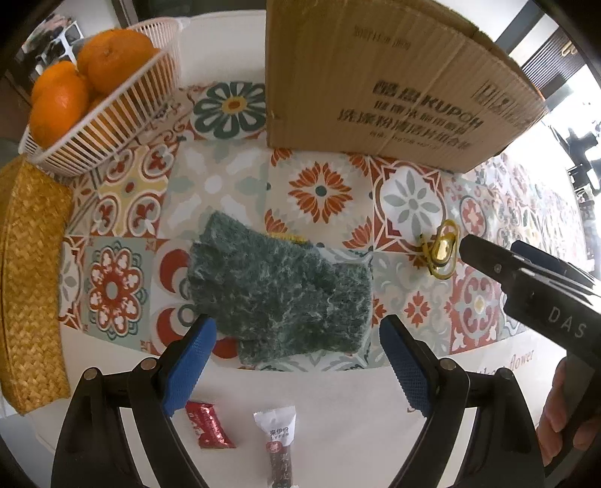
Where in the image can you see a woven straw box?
[29, 285]

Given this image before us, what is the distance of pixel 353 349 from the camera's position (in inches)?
6.09

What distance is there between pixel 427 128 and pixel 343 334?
17.4cm

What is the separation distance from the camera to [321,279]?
148 mm

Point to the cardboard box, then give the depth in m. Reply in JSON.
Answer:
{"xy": [390, 75], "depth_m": 0.099}

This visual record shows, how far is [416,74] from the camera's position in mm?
94

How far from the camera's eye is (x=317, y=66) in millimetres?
99

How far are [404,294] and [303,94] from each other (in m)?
0.175

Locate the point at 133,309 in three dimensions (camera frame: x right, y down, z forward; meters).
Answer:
(-0.141, 0.047, 0.158)

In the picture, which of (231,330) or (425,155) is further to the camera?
(425,155)

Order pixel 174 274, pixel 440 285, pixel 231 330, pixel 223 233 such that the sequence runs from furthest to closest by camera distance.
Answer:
pixel 440 285, pixel 174 274, pixel 231 330, pixel 223 233

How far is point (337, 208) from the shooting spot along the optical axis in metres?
0.189

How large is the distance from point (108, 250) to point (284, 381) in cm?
19.7

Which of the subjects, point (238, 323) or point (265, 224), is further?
point (265, 224)

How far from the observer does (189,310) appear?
0.540ft

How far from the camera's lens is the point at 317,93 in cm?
12.2

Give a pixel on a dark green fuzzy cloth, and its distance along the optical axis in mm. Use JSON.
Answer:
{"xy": [280, 289], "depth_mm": 140}

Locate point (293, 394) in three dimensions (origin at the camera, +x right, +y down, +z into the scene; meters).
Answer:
(-0.003, 0.112, 0.161)

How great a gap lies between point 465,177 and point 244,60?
1.048ft

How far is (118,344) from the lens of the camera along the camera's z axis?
0.150 metres
